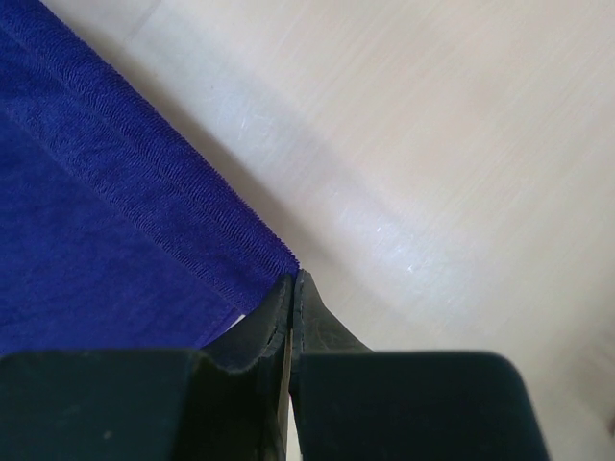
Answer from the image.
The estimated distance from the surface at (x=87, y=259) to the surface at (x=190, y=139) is 0.107 m.
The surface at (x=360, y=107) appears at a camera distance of 0.247 m.
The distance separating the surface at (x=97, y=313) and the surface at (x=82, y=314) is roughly 0.011 m.
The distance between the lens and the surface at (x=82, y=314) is 0.258 m.
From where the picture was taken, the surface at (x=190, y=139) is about 0.250 m away.
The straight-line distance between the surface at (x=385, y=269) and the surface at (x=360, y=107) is 0.108 m.
